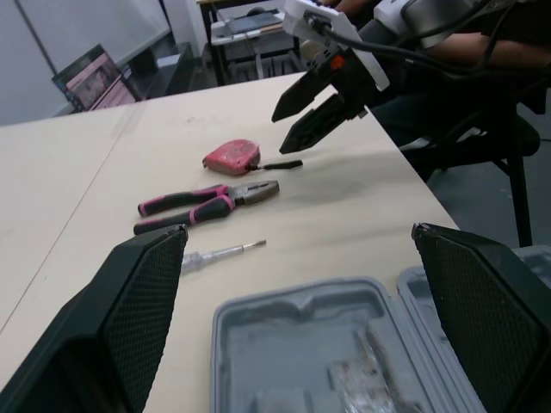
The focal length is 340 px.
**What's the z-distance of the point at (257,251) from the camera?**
~12.0in.

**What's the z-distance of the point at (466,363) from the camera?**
~3.1in.

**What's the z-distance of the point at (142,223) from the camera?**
~13.6in.

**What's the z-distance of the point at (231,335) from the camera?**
~9.1in.

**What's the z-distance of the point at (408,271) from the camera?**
~9.2in.

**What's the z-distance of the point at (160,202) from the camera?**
~14.6in.

